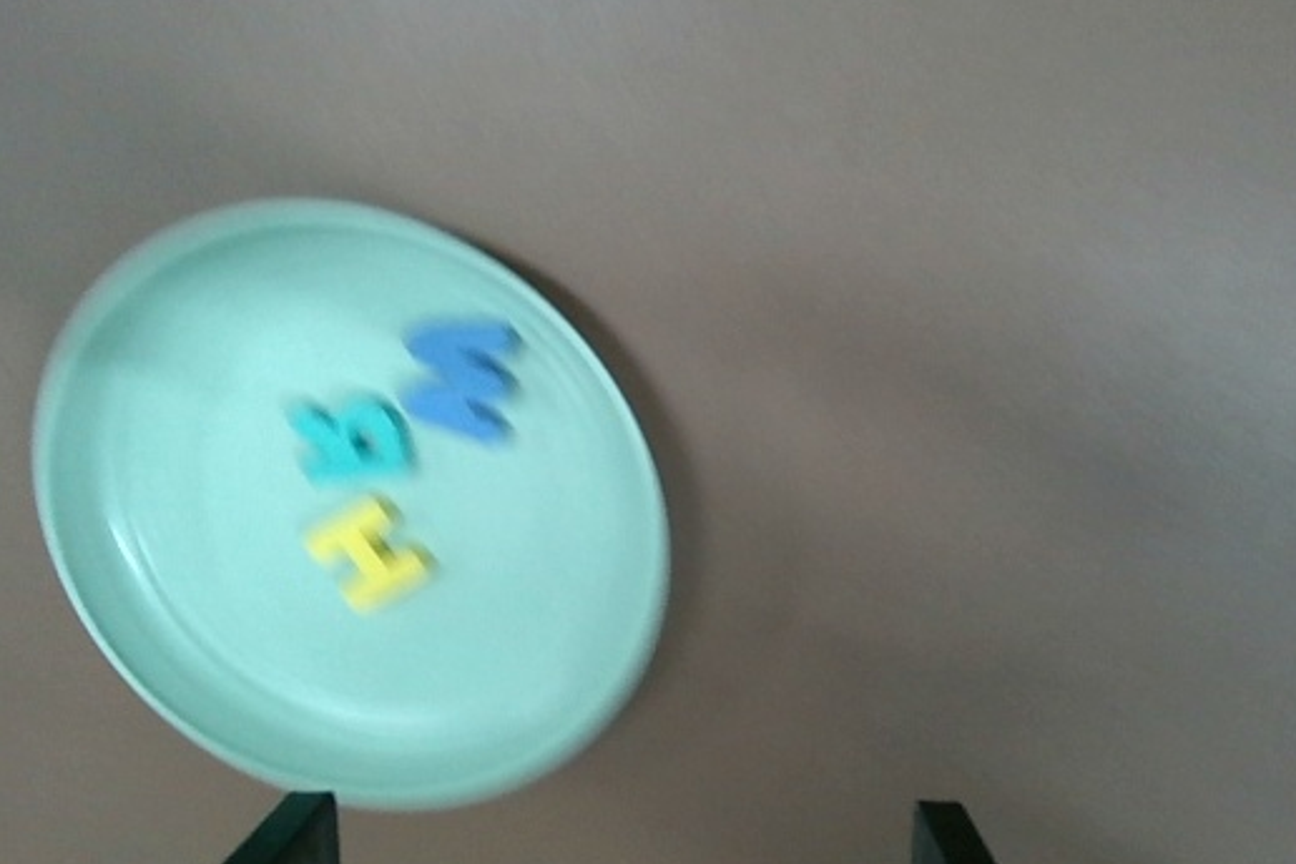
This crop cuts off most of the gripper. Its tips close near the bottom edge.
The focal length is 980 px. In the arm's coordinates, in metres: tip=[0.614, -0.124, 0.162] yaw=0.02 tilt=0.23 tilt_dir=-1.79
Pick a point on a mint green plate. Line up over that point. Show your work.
Mint green plate: pixel (232, 388)
Going straight down, the gripper lands at: (684, 514)
Error right in the picture ≈ -0.146 m
Error up in the picture ≈ 0.045 m
Picture right, in the arm's axes = (cos(yaw), sin(yaw)) = (cos(0.02), sin(0.02)) = (1.000, 0.020)
Picture up, in the arm's axes = (-sin(yaw), cos(yaw)) = (-0.020, 1.000)
Move = error right × picture right + error up × picture up = -0.146 × (1.000, 0.020) + 0.045 × (-0.020, 1.000) = (-0.147, 0.042) m
Target = tip + move = (0.614, -0.124) + (-0.147, 0.042) = (0.467, -0.082) m
Length of the move = √((-0.147)² + 0.042²) = 0.153 m
Already lined up (within 0.02 m)? 0.153 ≥ 0.02, so no
